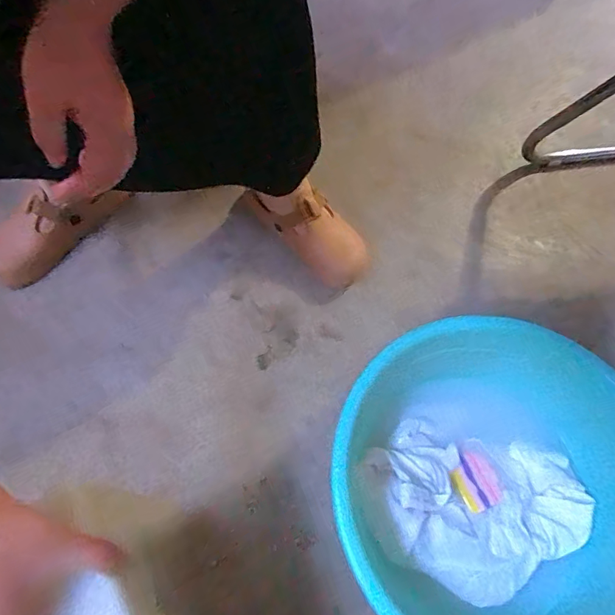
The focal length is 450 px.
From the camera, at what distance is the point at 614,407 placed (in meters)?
0.52

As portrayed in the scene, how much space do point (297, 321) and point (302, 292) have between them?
5.1 centimetres

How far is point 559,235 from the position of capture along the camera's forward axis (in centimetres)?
79.7

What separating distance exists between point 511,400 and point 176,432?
449mm

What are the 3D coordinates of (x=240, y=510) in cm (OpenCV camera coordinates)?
(-8.4, 26.0, 58.8)

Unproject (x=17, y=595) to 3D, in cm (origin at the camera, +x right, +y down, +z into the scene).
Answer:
(-20.2, 20.1, 32.8)

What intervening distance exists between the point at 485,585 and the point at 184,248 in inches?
24.75

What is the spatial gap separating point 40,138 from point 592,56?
1231mm

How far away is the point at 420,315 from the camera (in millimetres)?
725

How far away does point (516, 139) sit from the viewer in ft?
2.88

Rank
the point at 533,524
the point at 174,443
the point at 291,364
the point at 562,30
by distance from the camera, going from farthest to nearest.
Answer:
the point at 562,30, the point at 291,364, the point at 174,443, the point at 533,524

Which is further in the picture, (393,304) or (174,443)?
(393,304)

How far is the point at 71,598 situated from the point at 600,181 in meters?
1.00

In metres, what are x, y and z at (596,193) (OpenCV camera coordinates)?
(0.549, -0.215, 0.836)

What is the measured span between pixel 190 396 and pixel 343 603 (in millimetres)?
328

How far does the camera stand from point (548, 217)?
821 millimetres

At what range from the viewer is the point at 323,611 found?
1.754 ft

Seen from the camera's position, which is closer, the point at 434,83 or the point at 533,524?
the point at 533,524

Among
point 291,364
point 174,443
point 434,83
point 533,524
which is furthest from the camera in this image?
point 434,83

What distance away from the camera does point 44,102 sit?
33.5cm

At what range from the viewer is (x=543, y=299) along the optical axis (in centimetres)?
72.1

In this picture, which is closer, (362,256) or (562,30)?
(362,256)

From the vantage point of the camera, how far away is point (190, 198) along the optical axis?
0.78m
